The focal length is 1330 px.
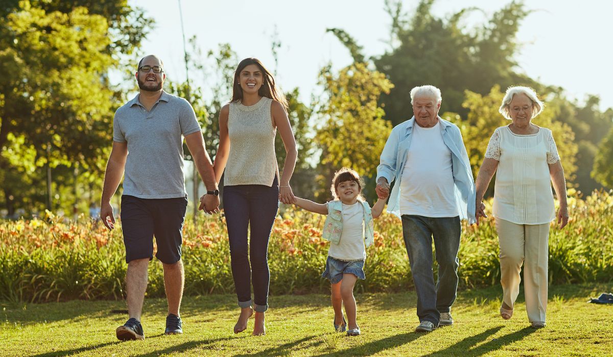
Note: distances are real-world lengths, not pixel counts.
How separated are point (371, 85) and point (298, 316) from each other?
1111 inches

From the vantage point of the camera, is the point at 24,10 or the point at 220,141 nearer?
the point at 220,141

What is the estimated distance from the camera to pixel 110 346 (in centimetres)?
862

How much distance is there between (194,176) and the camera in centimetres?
2984

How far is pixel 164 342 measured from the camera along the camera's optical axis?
8672 mm

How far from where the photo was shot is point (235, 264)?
9516mm

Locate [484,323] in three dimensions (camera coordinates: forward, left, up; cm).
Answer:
(1045, -139, -113)

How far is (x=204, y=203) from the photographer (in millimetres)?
9484

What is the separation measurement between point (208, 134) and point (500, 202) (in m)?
20.8

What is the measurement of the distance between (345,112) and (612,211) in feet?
62.2

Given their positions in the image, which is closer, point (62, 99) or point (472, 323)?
point (472, 323)

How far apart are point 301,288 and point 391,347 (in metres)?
6.97

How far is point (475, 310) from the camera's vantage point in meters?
12.7

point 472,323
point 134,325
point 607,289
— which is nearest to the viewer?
point 134,325

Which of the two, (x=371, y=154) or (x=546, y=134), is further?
(x=371, y=154)

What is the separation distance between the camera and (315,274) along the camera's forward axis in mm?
15398

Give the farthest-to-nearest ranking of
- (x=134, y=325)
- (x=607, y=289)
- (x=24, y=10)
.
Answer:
(x=24, y=10) → (x=607, y=289) → (x=134, y=325)

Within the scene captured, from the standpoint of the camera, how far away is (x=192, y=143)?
31.3 ft

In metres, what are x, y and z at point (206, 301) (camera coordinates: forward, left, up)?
(14.18, 1.07, -1.31)

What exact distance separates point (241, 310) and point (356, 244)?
957 mm

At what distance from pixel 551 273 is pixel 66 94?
25.6m

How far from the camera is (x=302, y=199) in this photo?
9719mm

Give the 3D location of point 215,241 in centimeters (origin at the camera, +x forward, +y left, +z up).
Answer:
(1661, 113, -78)
